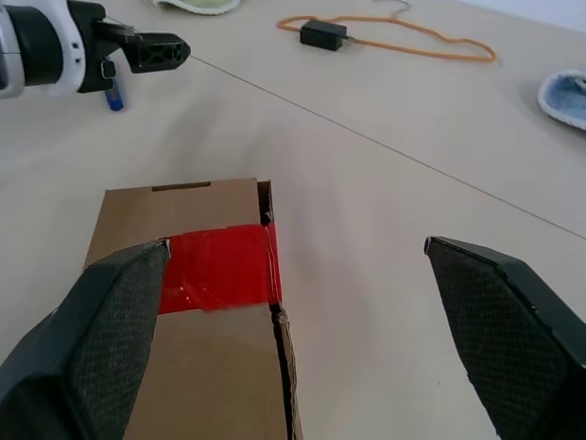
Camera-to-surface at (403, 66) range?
43.0 cm from the camera.
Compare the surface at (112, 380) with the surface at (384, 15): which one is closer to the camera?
The surface at (112, 380) is closer to the camera.
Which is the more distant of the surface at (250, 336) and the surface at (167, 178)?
The surface at (167, 178) is deeper.
